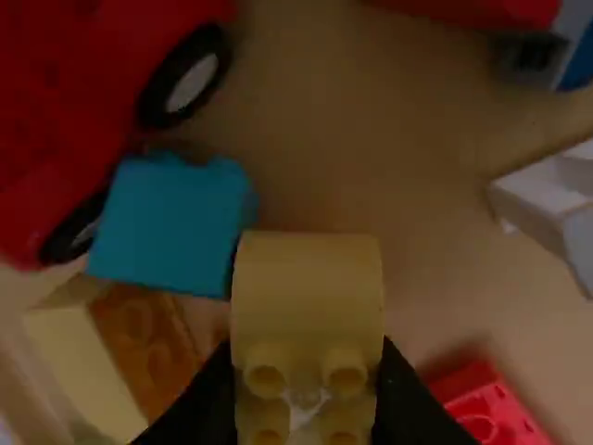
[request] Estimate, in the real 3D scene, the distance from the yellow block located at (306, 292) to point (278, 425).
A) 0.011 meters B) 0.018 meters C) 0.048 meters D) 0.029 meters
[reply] D) 0.029 meters
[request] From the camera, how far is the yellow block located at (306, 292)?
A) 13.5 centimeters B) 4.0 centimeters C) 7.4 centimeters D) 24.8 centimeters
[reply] C) 7.4 centimeters
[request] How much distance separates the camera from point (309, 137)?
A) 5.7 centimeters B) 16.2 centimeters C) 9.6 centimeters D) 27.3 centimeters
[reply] C) 9.6 centimeters
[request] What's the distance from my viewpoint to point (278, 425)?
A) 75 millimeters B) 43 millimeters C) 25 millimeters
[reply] A) 75 millimeters
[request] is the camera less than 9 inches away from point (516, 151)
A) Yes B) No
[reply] A) Yes
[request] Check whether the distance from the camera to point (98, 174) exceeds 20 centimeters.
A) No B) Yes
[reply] A) No
